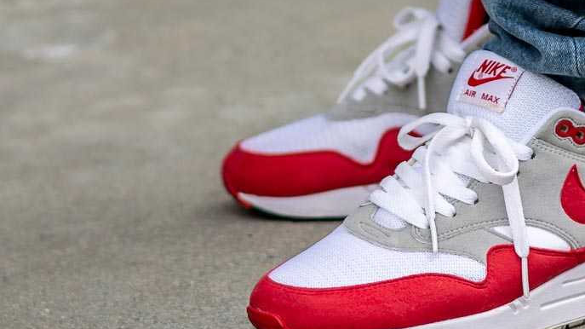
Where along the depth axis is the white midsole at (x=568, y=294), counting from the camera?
0.882 m
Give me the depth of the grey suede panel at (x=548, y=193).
0.875 m
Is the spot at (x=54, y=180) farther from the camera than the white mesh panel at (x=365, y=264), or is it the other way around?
the spot at (x=54, y=180)
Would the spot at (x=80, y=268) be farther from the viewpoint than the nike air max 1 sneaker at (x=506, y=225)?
yes
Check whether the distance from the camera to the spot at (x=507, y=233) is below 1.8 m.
yes
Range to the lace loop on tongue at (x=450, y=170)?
0.872 m
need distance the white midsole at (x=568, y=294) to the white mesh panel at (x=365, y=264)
0.107 m
